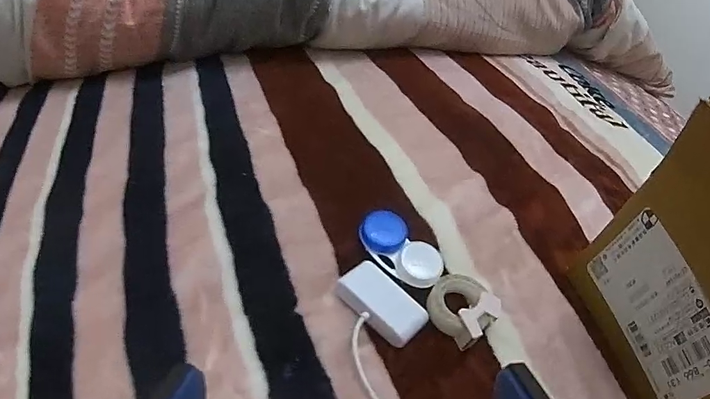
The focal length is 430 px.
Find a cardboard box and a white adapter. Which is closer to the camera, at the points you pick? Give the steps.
Cardboard box: at (709, 281), depth: about 18.7 cm
White adapter: at (366, 288), depth: about 25.2 cm
Comparison: 18.7 < 25.2
Closer to the camera: cardboard box
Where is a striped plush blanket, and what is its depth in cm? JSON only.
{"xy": [41, 247], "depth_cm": 23.9}
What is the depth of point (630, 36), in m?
0.69
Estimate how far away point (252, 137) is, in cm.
35.3
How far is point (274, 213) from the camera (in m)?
0.29
